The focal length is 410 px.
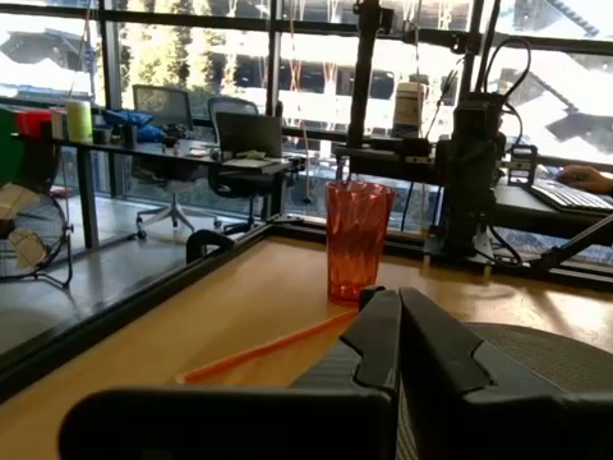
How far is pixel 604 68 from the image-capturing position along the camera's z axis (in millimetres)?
2355

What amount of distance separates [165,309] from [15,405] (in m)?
0.184

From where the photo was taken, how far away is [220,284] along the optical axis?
0.611 metres

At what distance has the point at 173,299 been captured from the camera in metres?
0.559

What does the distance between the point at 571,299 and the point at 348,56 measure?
2.448 meters

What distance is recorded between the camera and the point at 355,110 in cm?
104.4

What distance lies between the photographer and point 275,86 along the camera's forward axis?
2.863 metres

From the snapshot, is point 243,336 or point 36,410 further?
point 243,336

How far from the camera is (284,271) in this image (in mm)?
673

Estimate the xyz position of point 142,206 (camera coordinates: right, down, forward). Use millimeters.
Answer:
(-1150, -166, 3047)

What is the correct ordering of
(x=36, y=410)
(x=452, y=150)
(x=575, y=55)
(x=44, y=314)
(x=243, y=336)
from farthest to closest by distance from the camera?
(x=575, y=55), (x=44, y=314), (x=452, y=150), (x=243, y=336), (x=36, y=410)

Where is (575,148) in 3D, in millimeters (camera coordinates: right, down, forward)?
(1756, -533, 2523)

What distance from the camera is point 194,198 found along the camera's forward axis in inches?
116.84

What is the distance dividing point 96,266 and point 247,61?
5.401 ft

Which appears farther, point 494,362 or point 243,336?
point 243,336

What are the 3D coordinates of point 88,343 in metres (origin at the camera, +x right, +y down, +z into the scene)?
(-0.222, 0.116, 0.445)

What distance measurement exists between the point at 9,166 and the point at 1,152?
103 millimetres

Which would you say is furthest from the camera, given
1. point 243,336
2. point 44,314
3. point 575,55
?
point 575,55

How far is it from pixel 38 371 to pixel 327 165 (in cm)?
249.0

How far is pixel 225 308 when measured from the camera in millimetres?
545

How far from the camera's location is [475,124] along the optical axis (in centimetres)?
65.2

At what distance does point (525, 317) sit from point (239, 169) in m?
1.373

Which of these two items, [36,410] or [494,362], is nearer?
[494,362]
